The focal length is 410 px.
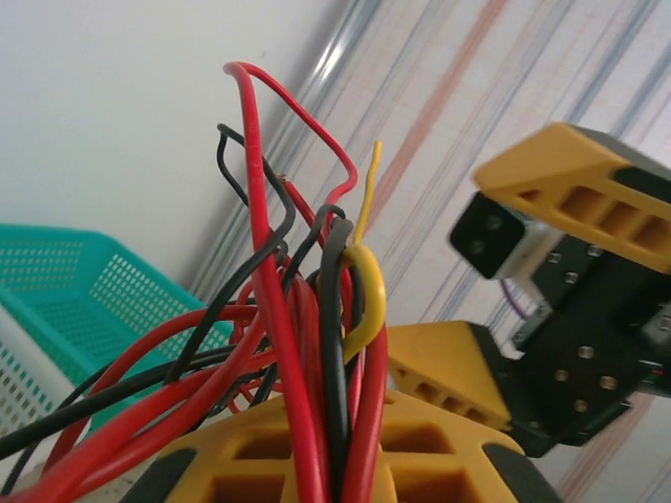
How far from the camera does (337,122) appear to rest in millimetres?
861

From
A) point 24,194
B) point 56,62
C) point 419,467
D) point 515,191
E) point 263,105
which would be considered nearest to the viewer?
point 419,467

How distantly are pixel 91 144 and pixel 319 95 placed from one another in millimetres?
456

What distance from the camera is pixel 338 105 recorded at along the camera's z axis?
33.96 inches

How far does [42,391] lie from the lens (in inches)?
13.57

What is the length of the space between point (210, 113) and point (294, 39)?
0.243 meters

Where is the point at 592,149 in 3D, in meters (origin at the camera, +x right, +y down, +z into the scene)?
(0.078, -0.030, 0.120)

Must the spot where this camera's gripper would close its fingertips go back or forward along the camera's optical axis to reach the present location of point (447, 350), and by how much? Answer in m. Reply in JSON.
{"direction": "forward", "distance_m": 0.095}

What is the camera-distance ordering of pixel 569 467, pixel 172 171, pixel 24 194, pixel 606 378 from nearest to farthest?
pixel 606 378 → pixel 24 194 → pixel 569 467 → pixel 172 171

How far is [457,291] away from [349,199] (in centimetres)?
27.8

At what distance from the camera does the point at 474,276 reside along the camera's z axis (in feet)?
2.377

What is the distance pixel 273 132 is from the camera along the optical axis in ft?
2.985

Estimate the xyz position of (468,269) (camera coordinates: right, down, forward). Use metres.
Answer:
(0.245, 0.037, 0.730)

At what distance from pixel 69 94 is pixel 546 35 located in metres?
0.779

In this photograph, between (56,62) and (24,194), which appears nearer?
(56,62)

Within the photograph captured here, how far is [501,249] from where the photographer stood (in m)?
0.224

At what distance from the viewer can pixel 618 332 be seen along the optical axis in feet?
0.524

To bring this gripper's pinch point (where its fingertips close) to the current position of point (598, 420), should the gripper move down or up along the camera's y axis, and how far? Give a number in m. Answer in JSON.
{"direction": "down", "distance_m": 0.035}

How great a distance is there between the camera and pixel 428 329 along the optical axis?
7.74 inches

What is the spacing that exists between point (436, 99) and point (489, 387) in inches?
27.83

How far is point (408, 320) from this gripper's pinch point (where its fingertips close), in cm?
69.1

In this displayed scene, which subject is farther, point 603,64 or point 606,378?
point 603,64

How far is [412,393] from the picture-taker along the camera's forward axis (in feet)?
0.574

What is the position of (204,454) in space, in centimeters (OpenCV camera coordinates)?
(-1.9, 3.1, 6.2)

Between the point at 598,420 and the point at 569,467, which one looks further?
the point at 569,467

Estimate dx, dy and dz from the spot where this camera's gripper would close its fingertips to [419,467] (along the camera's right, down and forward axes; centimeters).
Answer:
(1.2, -0.3, -3.6)

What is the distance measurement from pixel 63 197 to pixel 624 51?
36.95 inches
